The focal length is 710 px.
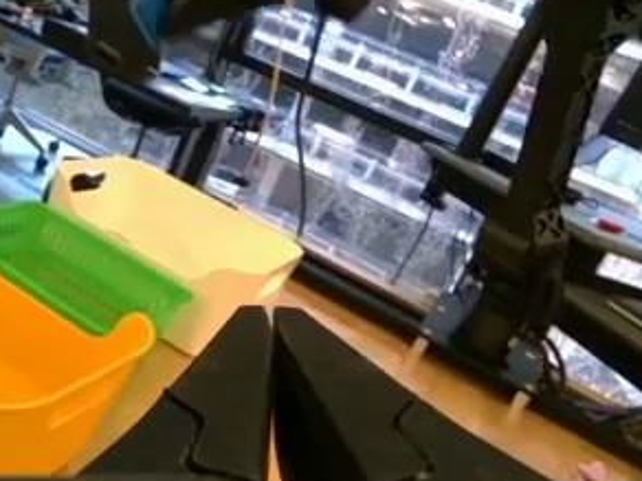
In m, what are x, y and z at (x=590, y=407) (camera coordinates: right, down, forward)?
(0.257, 0.162, 0.754)

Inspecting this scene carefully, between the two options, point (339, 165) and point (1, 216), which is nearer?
point (1, 216)

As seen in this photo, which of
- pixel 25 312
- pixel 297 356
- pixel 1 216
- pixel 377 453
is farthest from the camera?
pixel 1 216

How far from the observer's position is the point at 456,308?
2.794 ft

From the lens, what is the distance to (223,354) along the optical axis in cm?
8.6

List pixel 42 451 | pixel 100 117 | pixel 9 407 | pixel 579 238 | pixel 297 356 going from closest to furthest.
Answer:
pixel 297 356 < pixel 9 407 < pixel 42 451 < pixel 579 238 < pixel 100 117

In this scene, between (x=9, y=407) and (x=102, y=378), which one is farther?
(x=102, y=378)

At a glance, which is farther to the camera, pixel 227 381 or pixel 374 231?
pixel 374 231

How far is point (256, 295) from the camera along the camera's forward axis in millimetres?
534

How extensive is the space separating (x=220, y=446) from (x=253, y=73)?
142.52 inches

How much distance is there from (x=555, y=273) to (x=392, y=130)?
281.2 centimetres

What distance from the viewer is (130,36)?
86.46 inches

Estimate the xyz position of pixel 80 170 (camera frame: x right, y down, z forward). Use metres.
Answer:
(-0.208, -0.061, 0.590)

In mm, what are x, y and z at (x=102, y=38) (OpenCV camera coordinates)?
(-722, -669, 2246)

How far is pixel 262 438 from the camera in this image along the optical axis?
0.068 metres

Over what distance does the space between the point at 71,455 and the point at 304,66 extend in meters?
3.309

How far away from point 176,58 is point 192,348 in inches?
129.13

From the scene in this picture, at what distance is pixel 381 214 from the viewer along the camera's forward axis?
3.585 metres

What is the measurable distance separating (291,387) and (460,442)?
0.078 ft

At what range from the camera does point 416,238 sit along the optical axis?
3568 mm

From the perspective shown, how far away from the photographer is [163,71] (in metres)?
2.333

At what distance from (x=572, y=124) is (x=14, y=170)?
9.748 ft

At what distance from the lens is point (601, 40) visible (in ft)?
2.109
